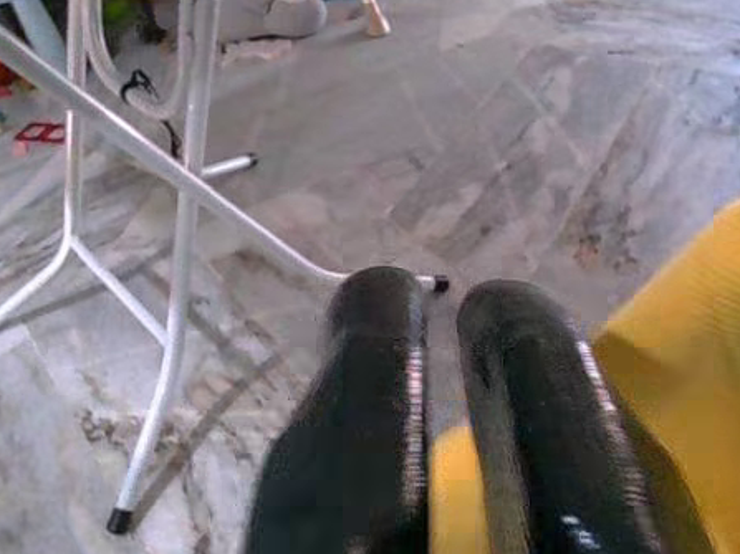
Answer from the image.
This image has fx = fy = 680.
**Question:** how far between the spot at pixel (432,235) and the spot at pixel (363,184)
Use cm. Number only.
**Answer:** 20.8

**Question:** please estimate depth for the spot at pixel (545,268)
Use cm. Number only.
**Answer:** 111.9

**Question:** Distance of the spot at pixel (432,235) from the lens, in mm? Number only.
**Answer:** 1204

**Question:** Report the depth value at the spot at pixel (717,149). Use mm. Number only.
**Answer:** 1292

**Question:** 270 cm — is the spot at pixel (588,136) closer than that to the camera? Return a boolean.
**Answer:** true

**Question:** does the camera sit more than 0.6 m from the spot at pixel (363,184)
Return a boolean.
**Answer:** true

